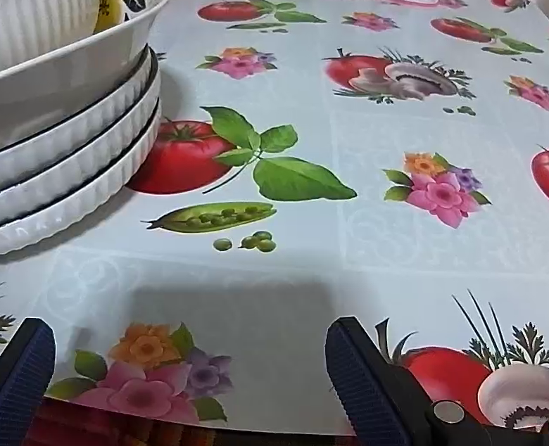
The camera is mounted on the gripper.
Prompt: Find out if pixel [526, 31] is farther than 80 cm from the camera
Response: no

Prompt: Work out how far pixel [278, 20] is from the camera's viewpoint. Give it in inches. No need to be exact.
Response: 15 in

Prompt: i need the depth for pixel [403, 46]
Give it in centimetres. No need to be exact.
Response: 35 cm

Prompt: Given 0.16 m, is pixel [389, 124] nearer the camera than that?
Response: no

